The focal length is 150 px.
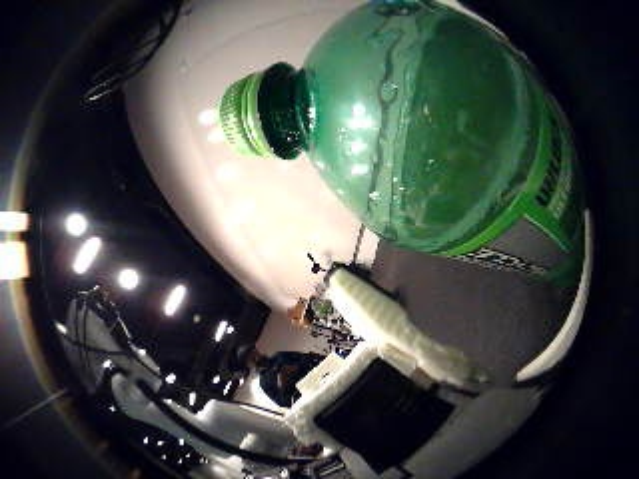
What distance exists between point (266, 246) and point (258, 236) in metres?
0.18

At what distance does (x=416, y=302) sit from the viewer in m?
0.30

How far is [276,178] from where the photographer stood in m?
1.02

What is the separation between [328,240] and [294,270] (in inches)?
36.14

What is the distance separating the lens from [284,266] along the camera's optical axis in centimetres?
205.7

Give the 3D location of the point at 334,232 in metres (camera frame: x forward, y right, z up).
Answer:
(1.226, 0.147, 0.033)

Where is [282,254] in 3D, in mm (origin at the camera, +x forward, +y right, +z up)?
(1816, -405, -215)

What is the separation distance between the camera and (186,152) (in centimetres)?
107.2

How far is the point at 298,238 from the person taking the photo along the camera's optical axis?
146.0 centimetres

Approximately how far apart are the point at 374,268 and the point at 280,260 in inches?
51.07

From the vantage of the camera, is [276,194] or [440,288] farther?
[276,194]

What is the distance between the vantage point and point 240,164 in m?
1.02

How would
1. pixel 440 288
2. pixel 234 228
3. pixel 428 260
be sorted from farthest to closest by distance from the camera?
1. pixel 234 228
2. pixel 428 260
3. pixel 440 288

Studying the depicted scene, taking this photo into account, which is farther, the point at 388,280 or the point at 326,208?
the point at 326,208

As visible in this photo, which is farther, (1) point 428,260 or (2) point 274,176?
(2) point 274,176

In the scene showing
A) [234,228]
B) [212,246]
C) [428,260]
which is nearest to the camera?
[428,260]

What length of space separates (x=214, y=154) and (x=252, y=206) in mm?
568

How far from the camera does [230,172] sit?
1.11m

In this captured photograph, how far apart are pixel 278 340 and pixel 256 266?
394.6 cm

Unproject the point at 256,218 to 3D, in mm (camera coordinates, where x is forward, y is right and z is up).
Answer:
(1459, -591, 180)

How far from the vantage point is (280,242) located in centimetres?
163.5

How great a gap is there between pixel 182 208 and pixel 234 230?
127.3 centimetres

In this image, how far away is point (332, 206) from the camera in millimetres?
1040
